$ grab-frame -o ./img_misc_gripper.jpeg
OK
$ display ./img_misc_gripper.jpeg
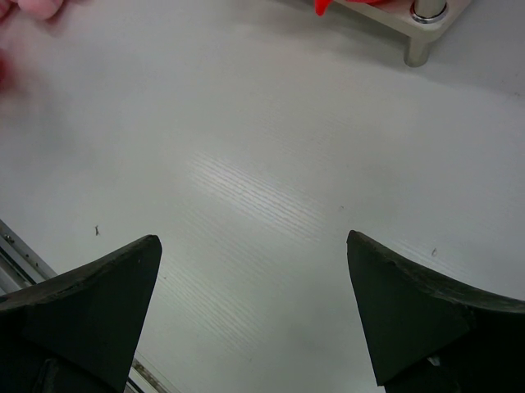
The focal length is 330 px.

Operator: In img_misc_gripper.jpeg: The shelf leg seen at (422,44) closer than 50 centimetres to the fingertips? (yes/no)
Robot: yes
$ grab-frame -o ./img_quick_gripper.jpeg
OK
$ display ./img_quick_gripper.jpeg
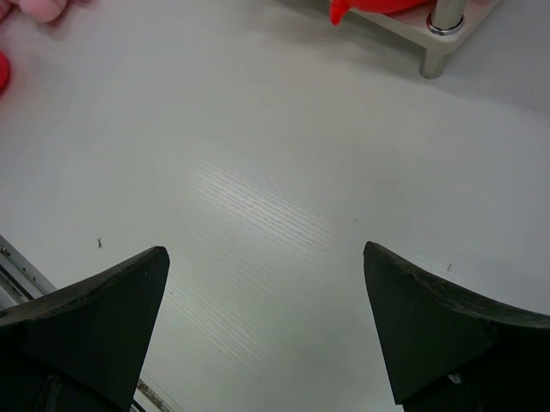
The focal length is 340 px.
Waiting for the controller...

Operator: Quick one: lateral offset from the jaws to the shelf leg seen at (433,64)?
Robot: 16.2 centimetres to the right
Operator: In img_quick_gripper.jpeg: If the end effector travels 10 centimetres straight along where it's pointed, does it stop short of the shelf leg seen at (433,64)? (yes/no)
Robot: yes
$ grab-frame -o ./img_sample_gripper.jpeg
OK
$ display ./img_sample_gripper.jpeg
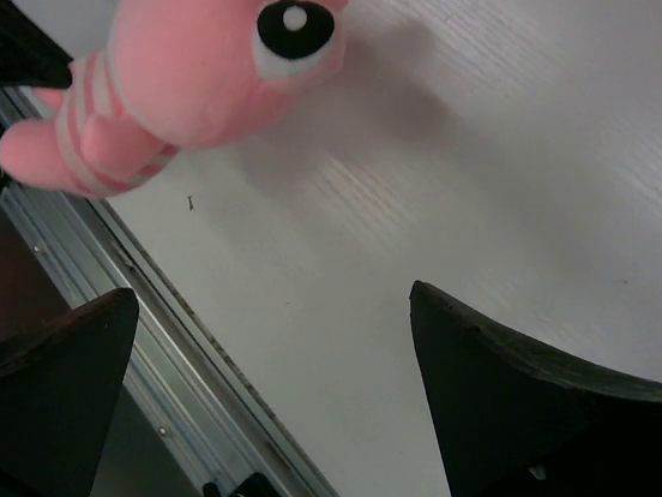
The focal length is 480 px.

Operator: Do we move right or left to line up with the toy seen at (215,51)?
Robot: left
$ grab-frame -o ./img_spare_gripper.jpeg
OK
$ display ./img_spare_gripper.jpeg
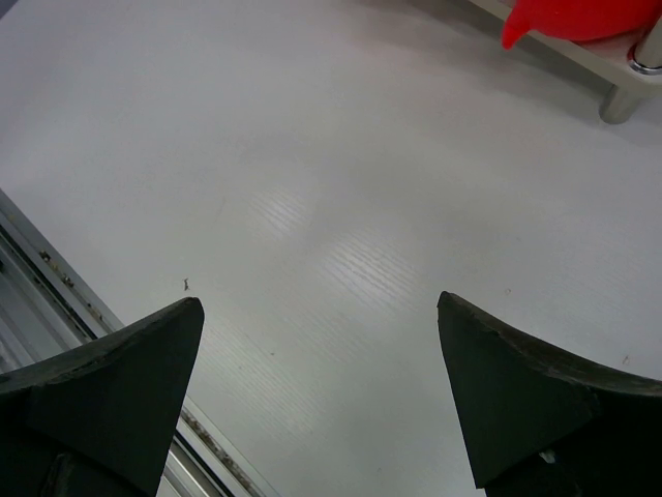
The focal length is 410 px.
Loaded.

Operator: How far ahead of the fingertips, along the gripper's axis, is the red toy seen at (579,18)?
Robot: approx. 22.1 centimetres
